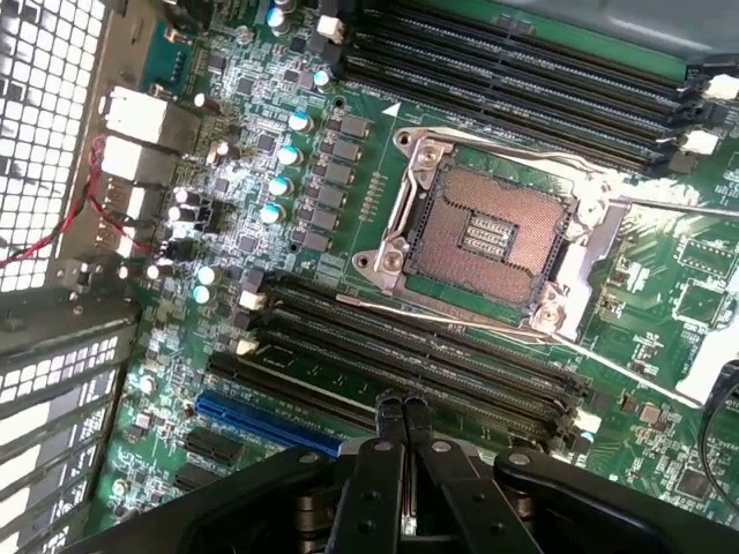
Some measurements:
Operator: What's the spatial distance between the point at (603, 96) and the point at (253, 518), in meters? Use a full sentence.
Robot: The point at (603, 96) and the point at (253, 518) are 0.190 metres apart.
Operator: What's the spatial distance between the point at (172, 141) and the point at (61, 366), in meters? Use a full sentence.
Robot: The point at (172, 141) and the point at (61, 366) are 0.100 metres apart.
Operator: What's the spatial distance between the point at (120, 129) and the point at (124, 169), in meters? Use a full sentence.
Robot: The point at (120, 129) and the point at (124, 169) are 0.015 metres apart.
Operator: Depth-wise, which is further back, the point at (253, 518) or the point at (61, 366)? Use a full sentence.
Robot: Seen from the camera, of the point at (253, 518) and the point at (61, 366) the further one is the point at (61, 366).
